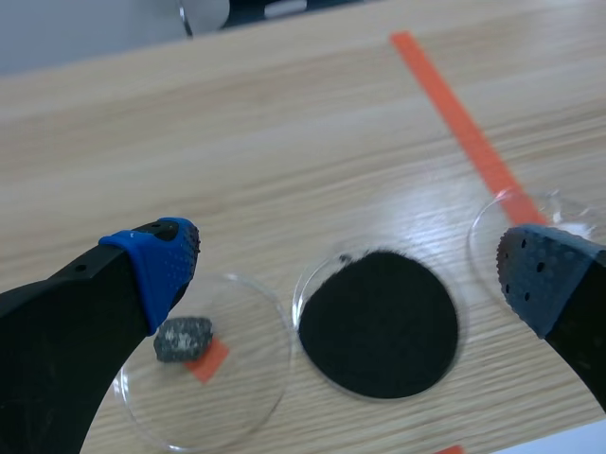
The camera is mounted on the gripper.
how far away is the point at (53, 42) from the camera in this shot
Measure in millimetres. 947 mm
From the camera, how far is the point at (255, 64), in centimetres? 32.5 cm
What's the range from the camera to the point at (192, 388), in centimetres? 18.5 cm
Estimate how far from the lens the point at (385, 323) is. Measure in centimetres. 19.4 cm
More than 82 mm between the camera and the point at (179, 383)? yes
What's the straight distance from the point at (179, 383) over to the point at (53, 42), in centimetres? 111.7 cm
